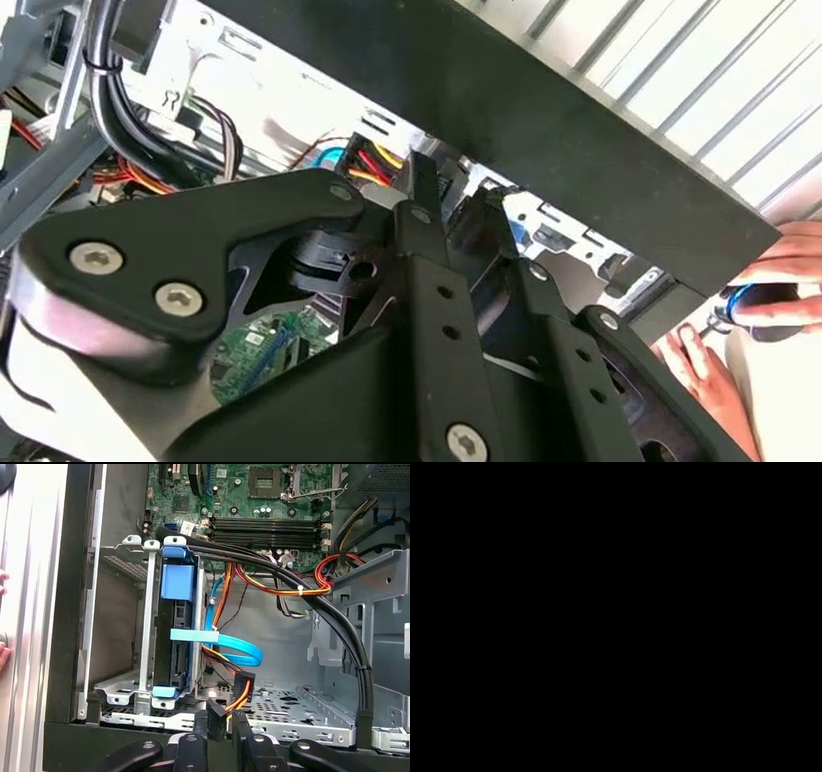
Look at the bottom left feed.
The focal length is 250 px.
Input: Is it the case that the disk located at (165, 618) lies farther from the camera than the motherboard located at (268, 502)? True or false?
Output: false
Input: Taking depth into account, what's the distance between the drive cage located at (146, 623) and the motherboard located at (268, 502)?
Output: 24.4 centimetres
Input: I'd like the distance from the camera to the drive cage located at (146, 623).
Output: 19.6 centimetres
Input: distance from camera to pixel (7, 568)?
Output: 37.8 centimetres
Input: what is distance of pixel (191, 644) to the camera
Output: 20.2 centimetres
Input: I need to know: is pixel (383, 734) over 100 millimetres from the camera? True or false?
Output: true
